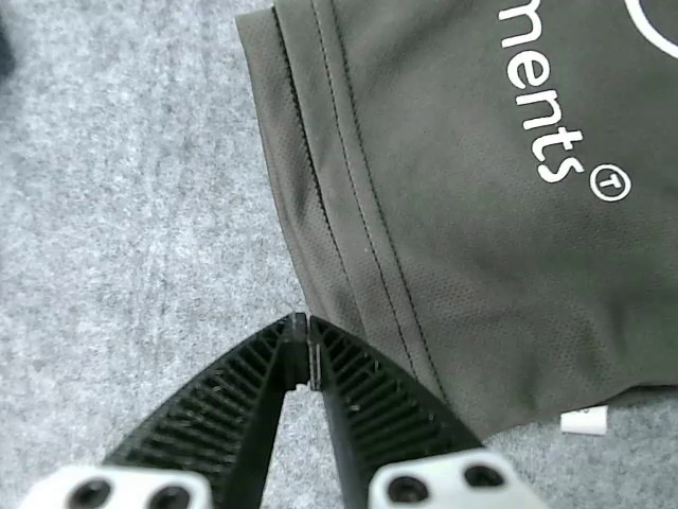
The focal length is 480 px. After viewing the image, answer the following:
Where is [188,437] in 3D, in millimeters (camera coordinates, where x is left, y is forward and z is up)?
(24, 85, -33)

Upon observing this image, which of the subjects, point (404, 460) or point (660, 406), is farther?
point (660, 406)

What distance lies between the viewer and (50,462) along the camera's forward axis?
0.173 metres

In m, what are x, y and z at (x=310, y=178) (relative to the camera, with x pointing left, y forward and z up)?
(0.005, 0.161, 0.024)

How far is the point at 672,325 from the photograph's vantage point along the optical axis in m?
0.150

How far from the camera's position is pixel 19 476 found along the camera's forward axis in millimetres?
175

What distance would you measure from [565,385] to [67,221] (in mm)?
176

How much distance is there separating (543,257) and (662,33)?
0.076 m

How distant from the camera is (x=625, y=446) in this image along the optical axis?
0.504 feet

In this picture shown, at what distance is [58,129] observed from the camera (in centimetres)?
16.9

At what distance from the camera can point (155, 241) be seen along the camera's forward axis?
0.167 metres

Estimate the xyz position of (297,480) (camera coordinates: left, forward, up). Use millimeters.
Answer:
(10, 164, -78)

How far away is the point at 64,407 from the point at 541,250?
17.2 cm

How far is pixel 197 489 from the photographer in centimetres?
7.2

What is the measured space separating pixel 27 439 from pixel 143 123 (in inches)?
4.76

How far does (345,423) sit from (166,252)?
10.1 cm

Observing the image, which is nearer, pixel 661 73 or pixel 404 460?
pixel 404 460

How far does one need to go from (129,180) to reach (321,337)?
9.4 cm

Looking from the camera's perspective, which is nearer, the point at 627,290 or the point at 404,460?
the point at 404,460

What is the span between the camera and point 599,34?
0.487 feet

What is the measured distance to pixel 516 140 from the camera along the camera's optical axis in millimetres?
153
